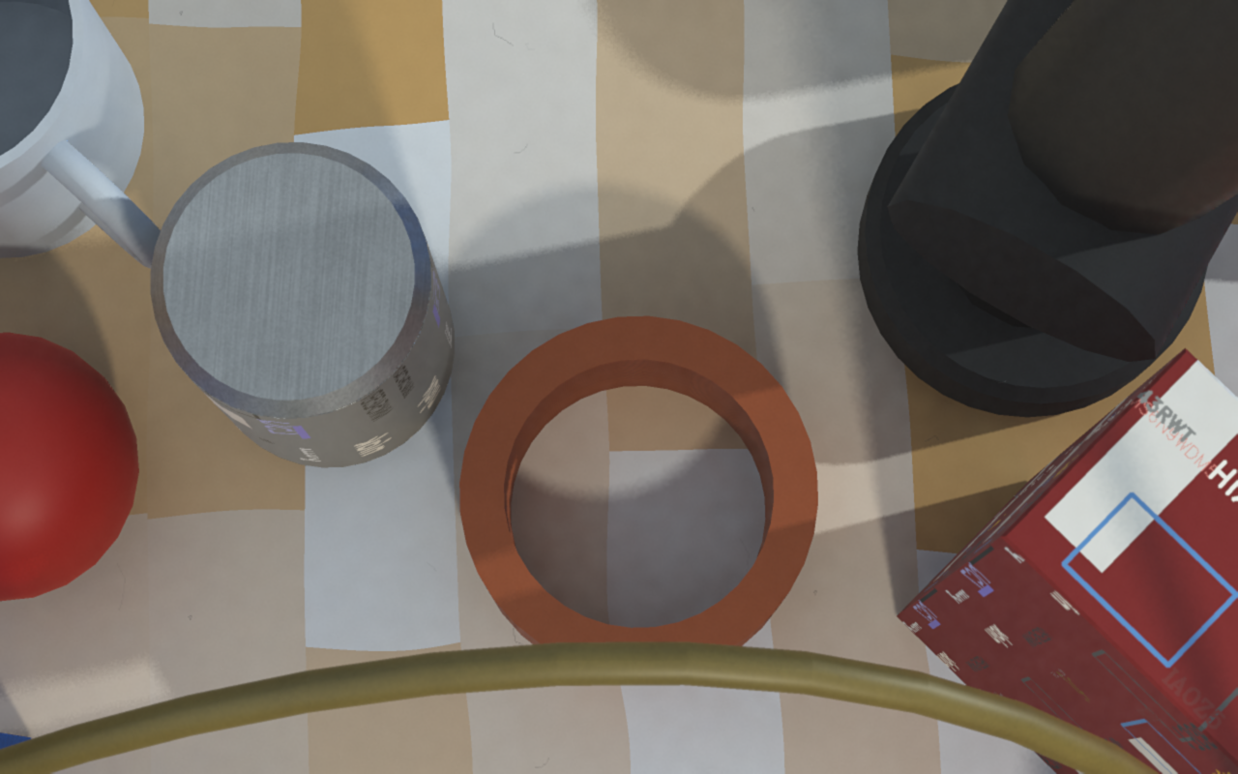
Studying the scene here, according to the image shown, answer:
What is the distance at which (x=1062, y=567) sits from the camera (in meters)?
0.587

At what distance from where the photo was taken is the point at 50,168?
2.476ft

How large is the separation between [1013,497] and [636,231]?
0.138 meters

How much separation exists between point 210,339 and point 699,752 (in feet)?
0.655

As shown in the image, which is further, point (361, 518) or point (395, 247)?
point (361, 518)

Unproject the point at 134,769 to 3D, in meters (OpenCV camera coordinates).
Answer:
(-0.142, 0.112, 0.809)

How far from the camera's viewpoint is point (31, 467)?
2.474ft

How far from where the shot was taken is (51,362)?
771 mm

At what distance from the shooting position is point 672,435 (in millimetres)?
824

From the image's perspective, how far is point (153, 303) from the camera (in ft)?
2.371

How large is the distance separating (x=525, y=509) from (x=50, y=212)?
164 mm

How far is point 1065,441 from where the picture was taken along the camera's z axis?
82.4 centimetres

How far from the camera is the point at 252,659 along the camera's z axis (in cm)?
81.4

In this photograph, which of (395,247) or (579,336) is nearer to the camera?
(395,247)

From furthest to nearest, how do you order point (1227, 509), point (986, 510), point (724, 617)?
point (986, 510), point (724, 617), point (1227, 509)

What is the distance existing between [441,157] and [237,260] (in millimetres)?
131

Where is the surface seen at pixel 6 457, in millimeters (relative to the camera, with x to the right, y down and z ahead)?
(-168, 19, 753)
